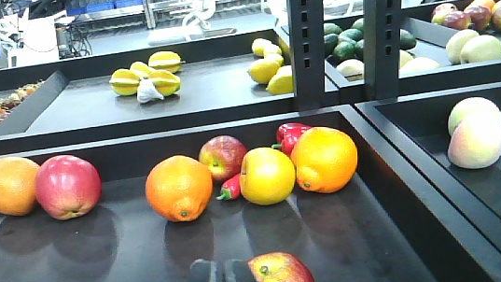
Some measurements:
Is the yellow fruit seen at 268,176 too wide to fit between gripper fingers opened all the way to 6 inches? Answer yes or no.
No.
Tell me the move, in the camera's own directions (left/right, up/down, forward/back), that brings the red apple seen at 68,182 to where the yellow fruit seen at 268,176 is. (Unit: inches)
right: 11.4, then up: 0.4, then back: 1.7
